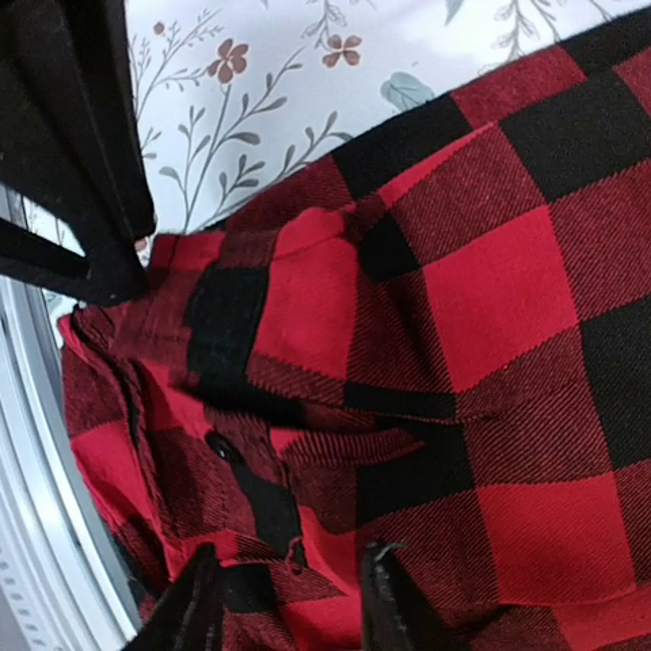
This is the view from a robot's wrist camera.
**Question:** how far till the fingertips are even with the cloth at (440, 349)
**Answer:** 36 millimetres

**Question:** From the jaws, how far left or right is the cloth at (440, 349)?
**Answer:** 38 millimetres to the right

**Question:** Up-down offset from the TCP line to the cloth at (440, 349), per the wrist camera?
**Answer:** 34 millimetres up

